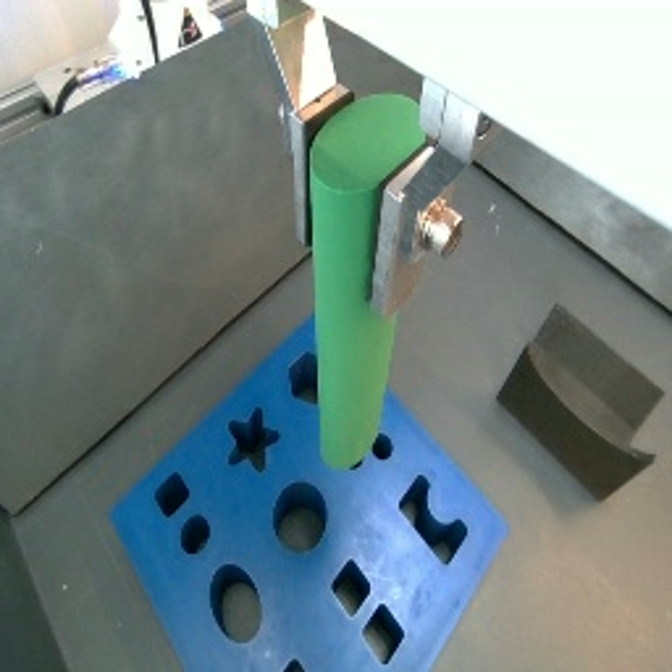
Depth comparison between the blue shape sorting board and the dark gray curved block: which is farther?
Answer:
dark gray curved block
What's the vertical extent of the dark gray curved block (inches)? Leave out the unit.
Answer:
2.5
